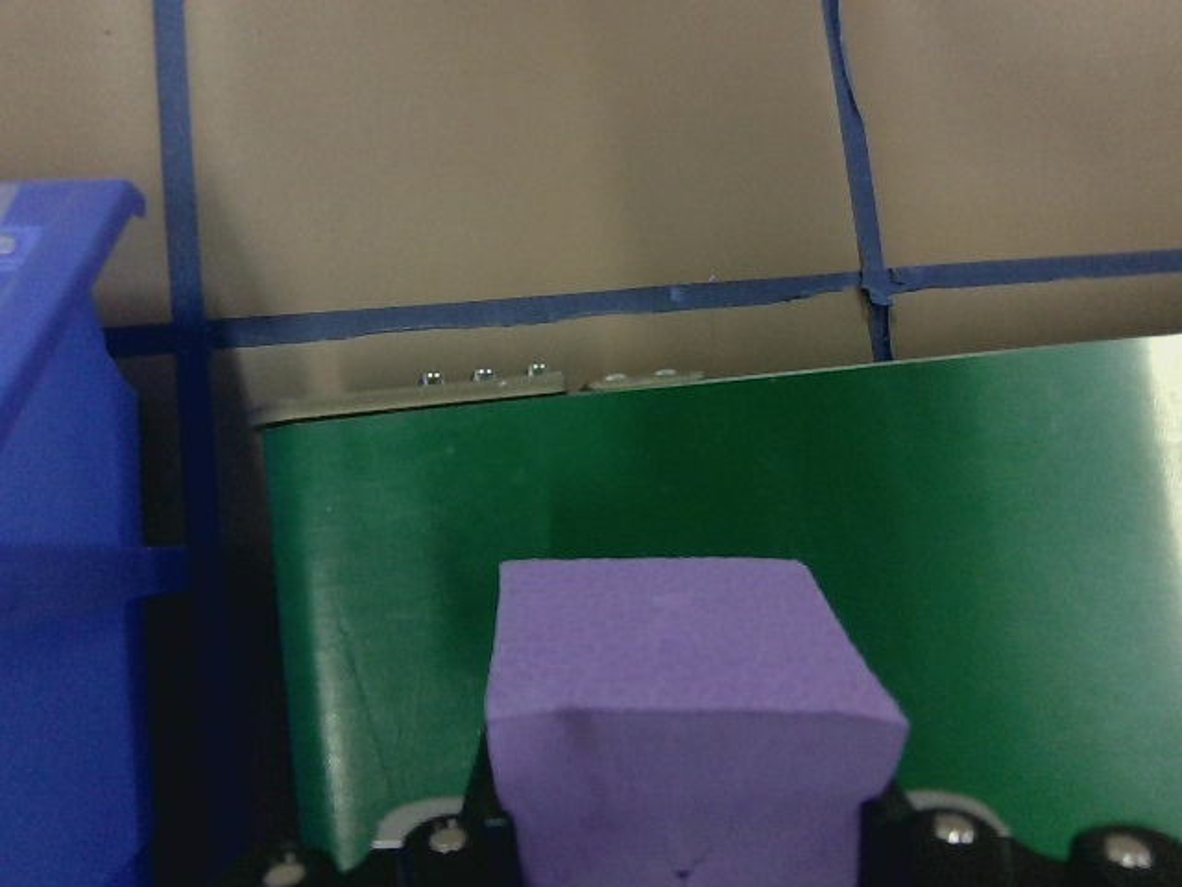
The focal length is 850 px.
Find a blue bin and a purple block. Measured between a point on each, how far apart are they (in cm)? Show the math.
Blue bin: pixel (76, 562), depth ≈ 20.9 cm
Purple block: pixel (695, 730), depth ≈ 12.7 cm
Gap across the image ≈ 14.3 cm
Depth gap = 20.9 - 12.7 = 8.2 cm
Distance = √(gap across the image² + depth gap²) = √(14.3² + 8.2²) = 16.5 cm
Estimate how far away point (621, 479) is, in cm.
22.9
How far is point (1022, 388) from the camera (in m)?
0.25
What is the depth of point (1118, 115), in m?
0.35
